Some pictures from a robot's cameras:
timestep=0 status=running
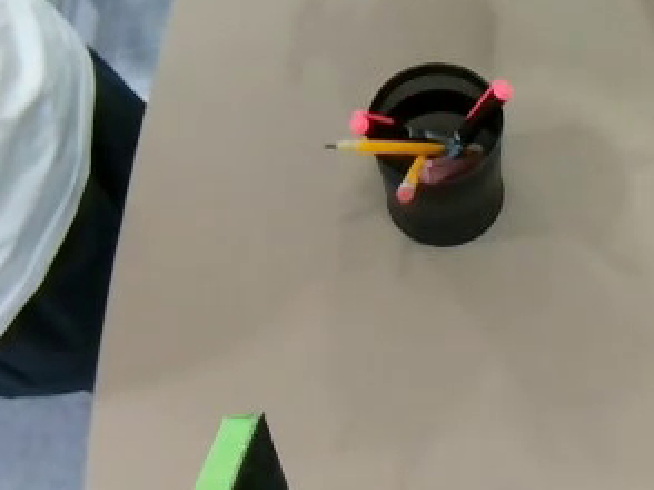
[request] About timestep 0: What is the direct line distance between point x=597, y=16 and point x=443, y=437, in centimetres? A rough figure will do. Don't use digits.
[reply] Thirty-five centimetres.
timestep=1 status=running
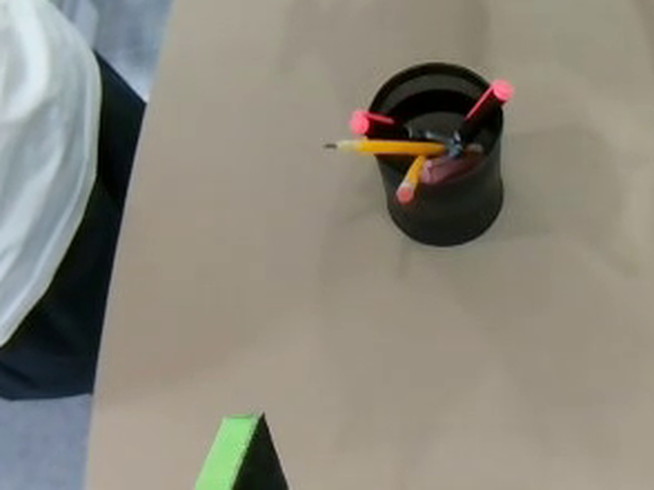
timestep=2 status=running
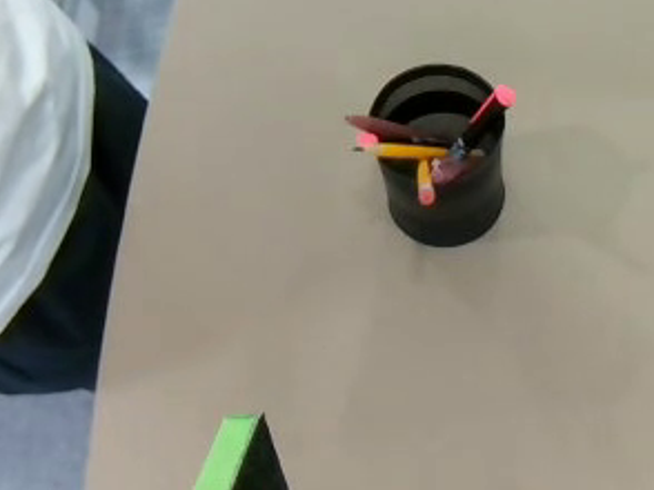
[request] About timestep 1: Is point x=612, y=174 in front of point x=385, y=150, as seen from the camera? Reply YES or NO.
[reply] NO.
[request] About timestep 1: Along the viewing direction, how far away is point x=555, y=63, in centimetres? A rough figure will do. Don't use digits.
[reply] Fifty-nine centimetres.
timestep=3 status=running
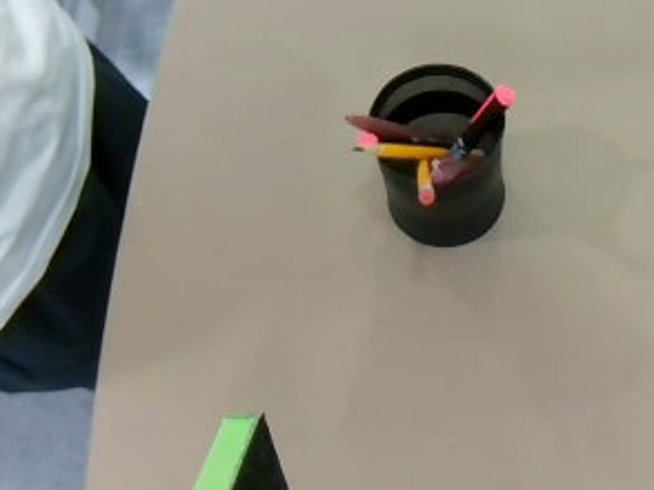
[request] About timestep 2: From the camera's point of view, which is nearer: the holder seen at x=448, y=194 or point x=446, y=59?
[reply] The holder seen at x=448, y=194.
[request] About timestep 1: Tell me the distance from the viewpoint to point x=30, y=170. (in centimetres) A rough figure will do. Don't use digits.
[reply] Sixty-eight centimetres.
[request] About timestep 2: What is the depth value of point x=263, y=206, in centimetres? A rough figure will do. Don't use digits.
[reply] Fifty-nine centimetres.
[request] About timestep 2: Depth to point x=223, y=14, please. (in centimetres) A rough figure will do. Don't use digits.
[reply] Sixty-six centimetres.
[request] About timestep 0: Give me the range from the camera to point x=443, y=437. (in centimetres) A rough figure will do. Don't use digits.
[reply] Fifty centimetres.
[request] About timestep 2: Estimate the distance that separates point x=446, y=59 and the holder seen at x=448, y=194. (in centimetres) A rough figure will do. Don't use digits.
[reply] Seventeen centimetres.
